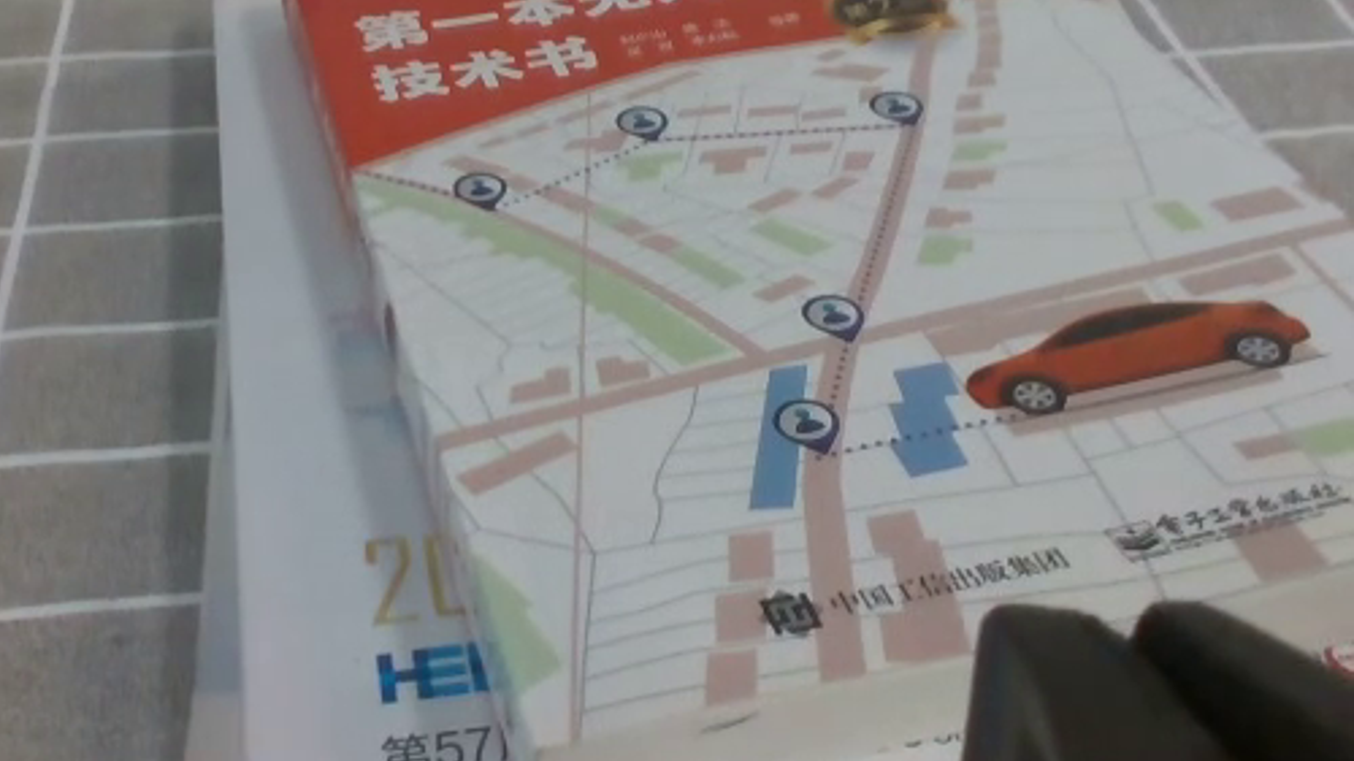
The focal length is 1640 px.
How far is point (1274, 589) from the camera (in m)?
0.241
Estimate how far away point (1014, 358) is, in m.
0.279
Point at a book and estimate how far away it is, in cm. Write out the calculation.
Location: (840, 304)
Endpoints: (402, 398), (1304, 185)
Apparent size = √((1304 - 402)² + (398 - 185)²) = 927 px
Physical size ≈ 17.4 cm
Distance from the camera = focal length · physical size / apparent size = 1640 · 17.4 / 927 = 30.8 cm
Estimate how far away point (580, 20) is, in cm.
37.4
